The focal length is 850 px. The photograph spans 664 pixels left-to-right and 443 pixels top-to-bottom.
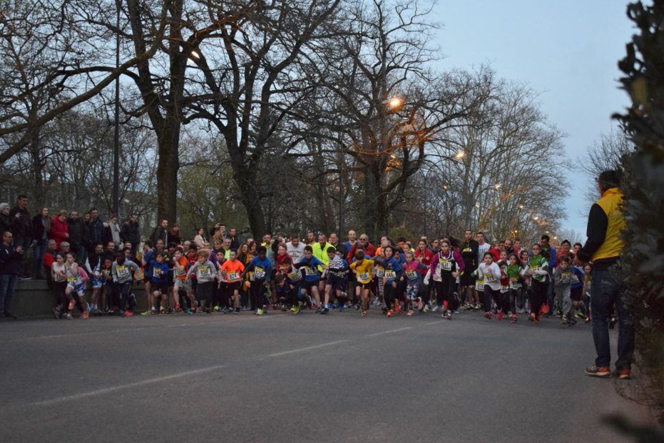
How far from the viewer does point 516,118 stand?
52.7 meters

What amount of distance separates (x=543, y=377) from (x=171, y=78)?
18601 millimetres

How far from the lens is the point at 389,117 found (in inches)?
1329

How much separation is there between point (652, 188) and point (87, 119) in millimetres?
28930

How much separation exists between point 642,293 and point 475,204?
55.0 metres

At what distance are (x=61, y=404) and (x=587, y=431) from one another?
4167mm

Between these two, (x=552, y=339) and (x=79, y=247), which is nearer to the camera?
(x=552, y=339)

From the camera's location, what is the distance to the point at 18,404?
702cm

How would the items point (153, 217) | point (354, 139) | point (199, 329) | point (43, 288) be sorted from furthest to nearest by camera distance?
point (153, 217) > point (354, 139) > point (43, 288) > point (199, 329)

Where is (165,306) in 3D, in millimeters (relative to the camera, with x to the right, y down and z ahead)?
(-4294, 2193, 22084)

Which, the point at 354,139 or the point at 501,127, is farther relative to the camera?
the point at 501,127

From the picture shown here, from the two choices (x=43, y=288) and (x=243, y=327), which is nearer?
(x=243, y=327)

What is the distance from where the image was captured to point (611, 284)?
340 inches

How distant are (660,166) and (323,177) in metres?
35.5

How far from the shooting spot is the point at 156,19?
2128 centimetres

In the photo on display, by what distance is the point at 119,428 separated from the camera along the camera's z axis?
609 centimetres

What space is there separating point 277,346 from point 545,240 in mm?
11094

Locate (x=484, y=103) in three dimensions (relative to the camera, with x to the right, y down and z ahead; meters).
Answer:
(6.65, -5.13, 37.10)

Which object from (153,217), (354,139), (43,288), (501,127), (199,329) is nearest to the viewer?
(199,329)

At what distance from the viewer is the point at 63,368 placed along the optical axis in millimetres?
9165

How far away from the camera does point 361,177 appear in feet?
142

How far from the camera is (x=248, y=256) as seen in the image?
23035 millimetres

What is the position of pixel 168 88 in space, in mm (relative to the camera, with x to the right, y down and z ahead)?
(-4971, -4038, 25995)
